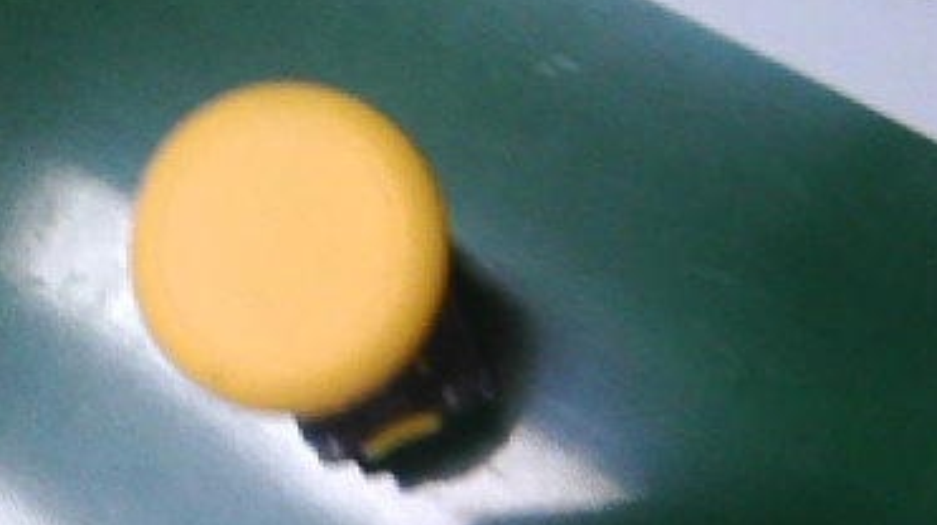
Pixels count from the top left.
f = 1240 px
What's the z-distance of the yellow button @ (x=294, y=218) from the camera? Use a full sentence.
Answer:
The distance from the camera to the yellow button @ (x=294, y=218) is 5.5 inches.
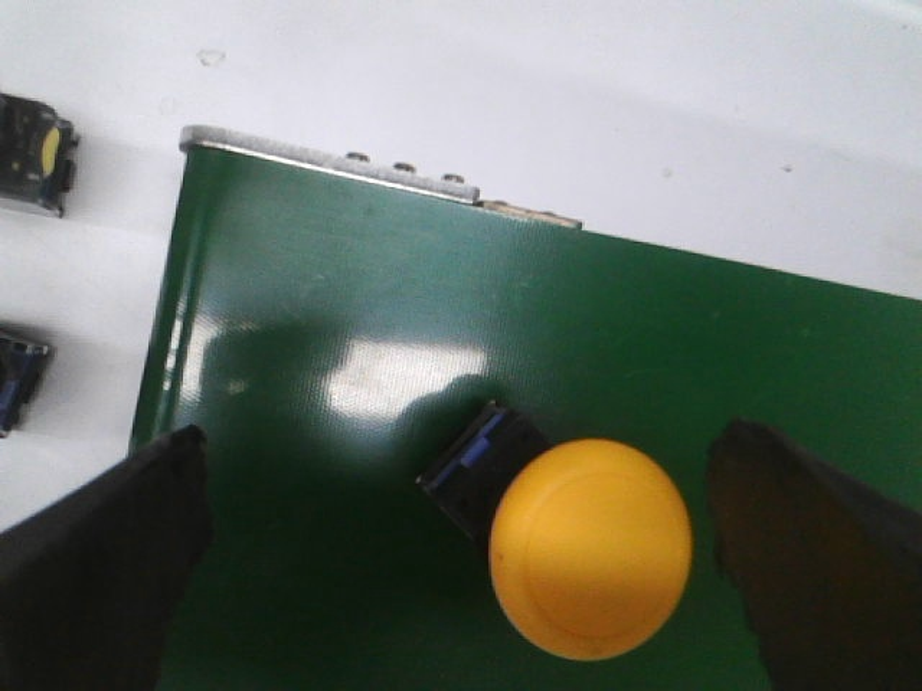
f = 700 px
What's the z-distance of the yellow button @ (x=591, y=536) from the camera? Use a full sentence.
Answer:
The distance from the camera to the yellow button @ (x=591, y=536) is 5.2 inches.
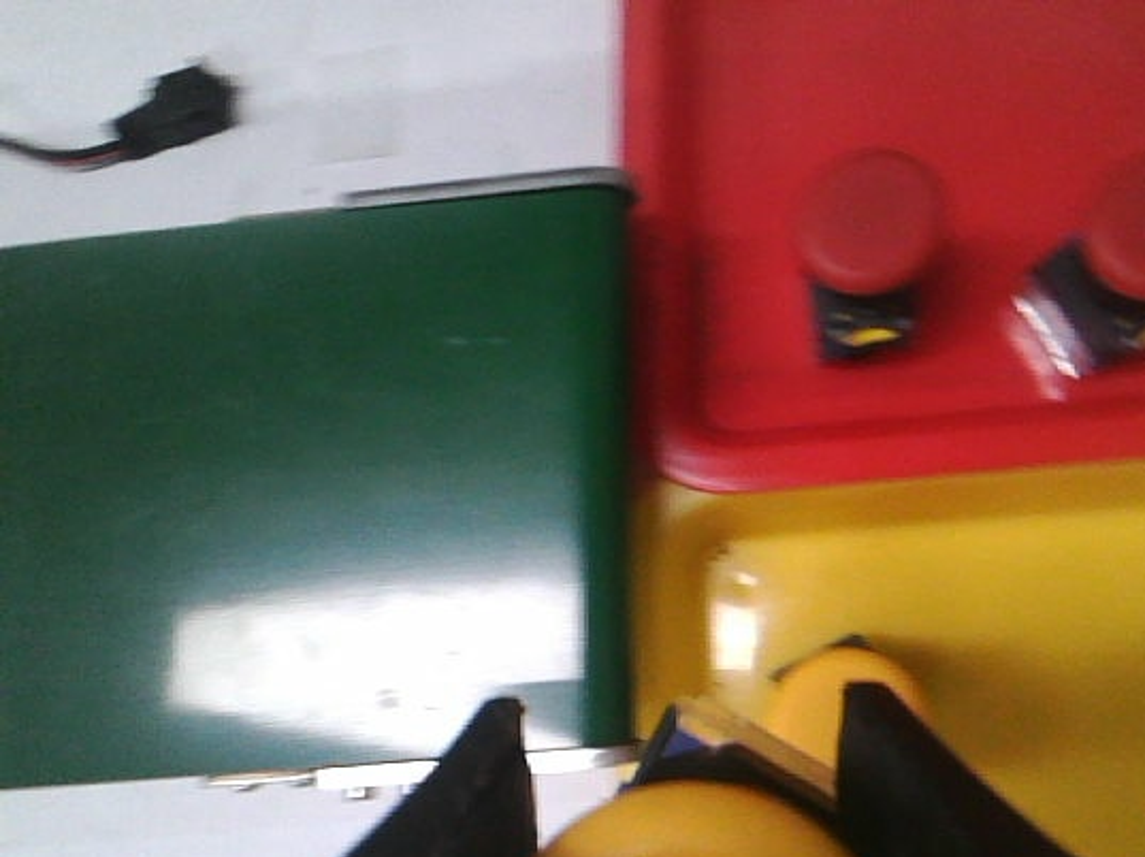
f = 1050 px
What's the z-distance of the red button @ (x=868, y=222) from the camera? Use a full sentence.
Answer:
The distance from the camera to the red button @ (x=868, y=222) is 10.3 inches.
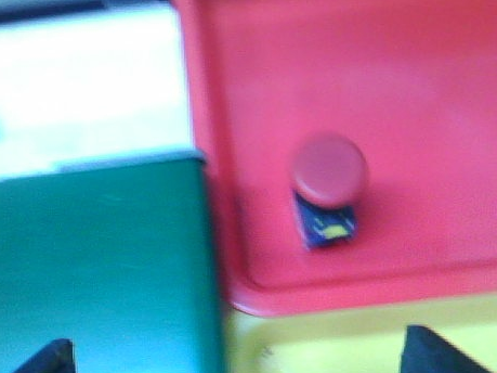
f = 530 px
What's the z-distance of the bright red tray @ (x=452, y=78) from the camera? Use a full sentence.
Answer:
The distance from the camera to the bright red tray @ (x=452, y=78) is 14.4 inches.
